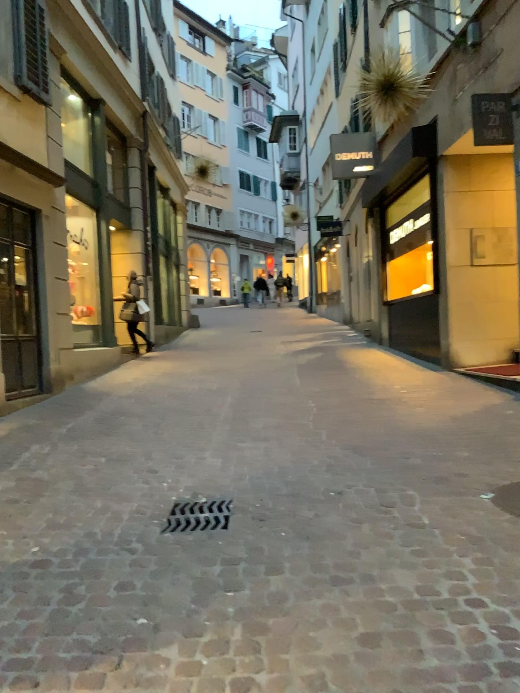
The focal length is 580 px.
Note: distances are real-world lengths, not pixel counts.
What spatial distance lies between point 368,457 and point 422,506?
94 centimetres

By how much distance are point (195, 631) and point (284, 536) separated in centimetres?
86

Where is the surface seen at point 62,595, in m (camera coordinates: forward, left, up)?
(2.44, 0.83, -1.09)

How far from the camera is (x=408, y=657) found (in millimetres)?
1960

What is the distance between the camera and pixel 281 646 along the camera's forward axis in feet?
6.75

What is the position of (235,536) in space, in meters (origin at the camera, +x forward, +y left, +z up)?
(2.97, 0.12, -1.02)

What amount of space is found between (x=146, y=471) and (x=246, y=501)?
0.95m

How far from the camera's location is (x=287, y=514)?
3217 millimetres

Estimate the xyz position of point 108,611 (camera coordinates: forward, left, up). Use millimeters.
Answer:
(2311, 603, -1093)

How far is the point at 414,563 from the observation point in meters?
2.60

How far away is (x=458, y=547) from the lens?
2732 mm

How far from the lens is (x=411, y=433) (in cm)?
469

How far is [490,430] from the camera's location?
4.57 meters

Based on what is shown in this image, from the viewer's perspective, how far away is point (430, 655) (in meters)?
1.97

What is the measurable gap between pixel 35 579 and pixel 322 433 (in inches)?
109

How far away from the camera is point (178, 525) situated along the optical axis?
313 cm
